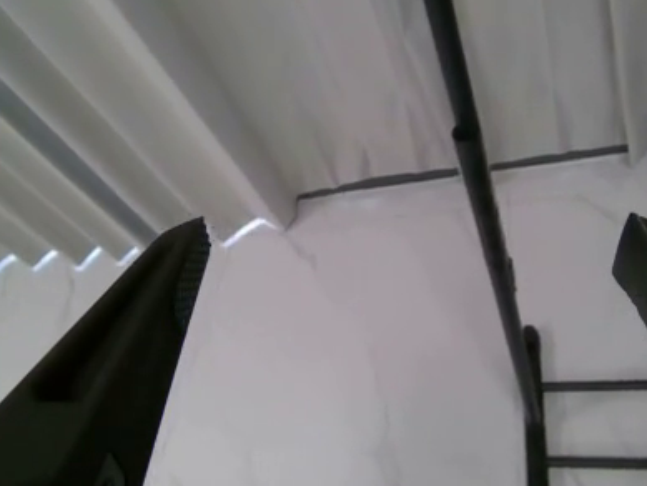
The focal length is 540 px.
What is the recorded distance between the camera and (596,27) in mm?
1109

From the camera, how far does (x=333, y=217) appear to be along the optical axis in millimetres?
1544

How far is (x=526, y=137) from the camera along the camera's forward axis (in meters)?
1.344

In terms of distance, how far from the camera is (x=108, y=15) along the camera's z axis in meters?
1.120

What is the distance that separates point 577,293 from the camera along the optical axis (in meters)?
1.132

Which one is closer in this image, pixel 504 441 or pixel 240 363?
pixel 504 441

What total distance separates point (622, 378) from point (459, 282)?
408 mm

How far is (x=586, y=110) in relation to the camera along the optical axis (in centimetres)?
125.6

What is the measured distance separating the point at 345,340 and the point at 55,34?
0.923 meters

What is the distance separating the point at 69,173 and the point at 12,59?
0.324 m

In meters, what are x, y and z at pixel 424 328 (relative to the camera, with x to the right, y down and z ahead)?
(0.235, 0.197, 1.227)

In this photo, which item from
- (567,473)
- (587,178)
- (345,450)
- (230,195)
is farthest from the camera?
(230,195)

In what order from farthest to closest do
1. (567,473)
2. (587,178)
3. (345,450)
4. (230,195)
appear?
(230,195) > (587,178) > (345,450) > (567,473)

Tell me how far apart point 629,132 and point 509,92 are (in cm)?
29.7

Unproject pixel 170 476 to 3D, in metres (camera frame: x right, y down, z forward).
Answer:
(-0.345, 0.533, 1.255)

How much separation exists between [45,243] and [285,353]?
102.7 centimetres

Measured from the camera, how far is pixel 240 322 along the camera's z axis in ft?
4.761

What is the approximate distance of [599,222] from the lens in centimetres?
121.4

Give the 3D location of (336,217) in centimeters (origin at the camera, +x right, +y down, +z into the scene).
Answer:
(4.2, -7.2, 154.1)

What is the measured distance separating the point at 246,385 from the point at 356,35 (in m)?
0.851

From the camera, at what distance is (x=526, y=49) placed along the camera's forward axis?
117.8cm

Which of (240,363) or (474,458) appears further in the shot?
(240,363)

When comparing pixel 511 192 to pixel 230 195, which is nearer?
pixel 511 192
